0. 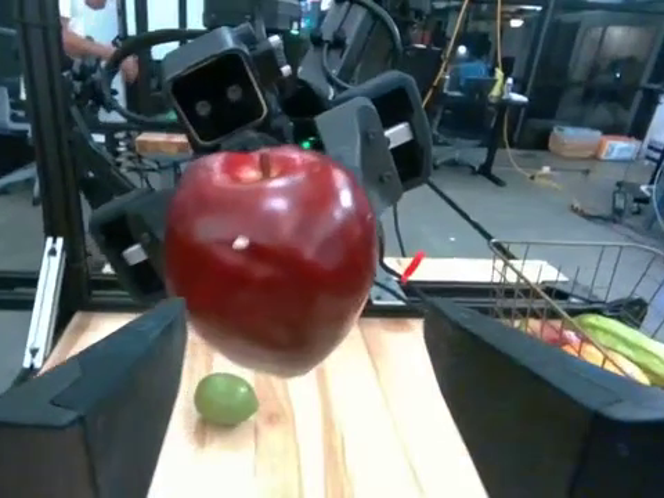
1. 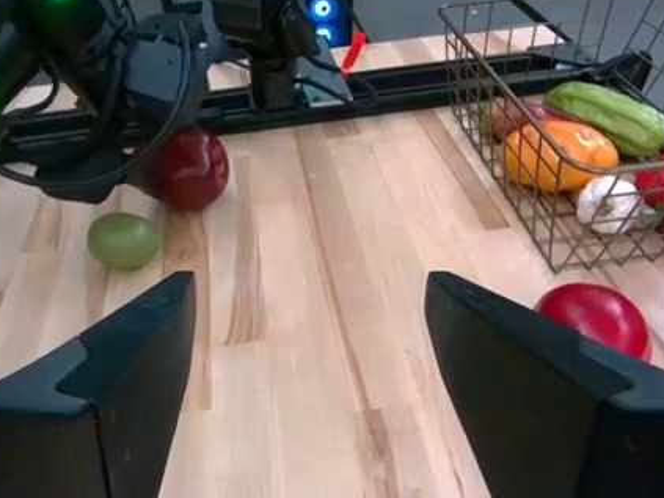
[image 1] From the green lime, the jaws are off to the right as seen in the photo.
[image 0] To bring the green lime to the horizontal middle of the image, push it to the right.
